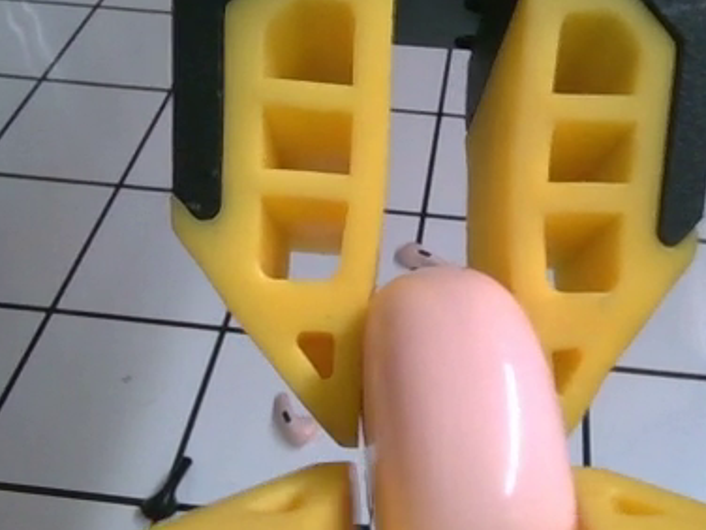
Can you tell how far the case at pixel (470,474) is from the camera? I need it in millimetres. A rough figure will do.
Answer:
approx. 70 mm
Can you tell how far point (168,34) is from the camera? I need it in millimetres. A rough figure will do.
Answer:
approx. 612 mm
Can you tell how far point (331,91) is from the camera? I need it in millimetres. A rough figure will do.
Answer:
approx. 90 mm
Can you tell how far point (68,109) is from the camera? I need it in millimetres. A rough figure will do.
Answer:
approx. 558 mm
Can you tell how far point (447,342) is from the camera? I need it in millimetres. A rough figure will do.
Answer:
approx. 77 mm
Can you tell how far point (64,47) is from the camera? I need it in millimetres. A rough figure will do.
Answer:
approx. 606 mm
